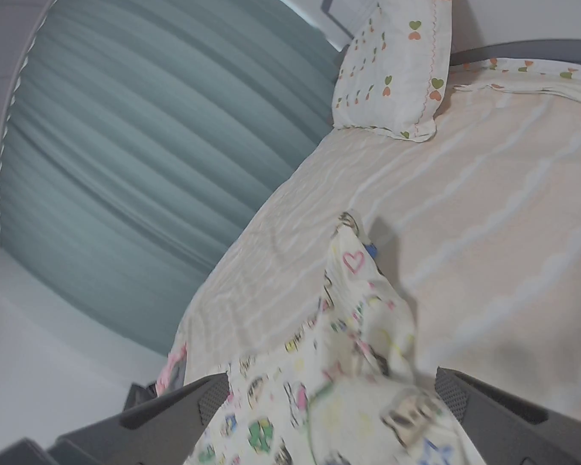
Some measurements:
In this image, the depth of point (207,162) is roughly 1.4 m.
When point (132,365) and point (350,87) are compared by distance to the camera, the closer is point (350,87).
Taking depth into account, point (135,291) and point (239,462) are 2.2 m apart.
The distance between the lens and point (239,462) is 0.2 m.
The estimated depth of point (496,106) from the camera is 0.2 m.
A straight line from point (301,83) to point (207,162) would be 0.7 m long.
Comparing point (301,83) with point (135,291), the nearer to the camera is point (301,83).
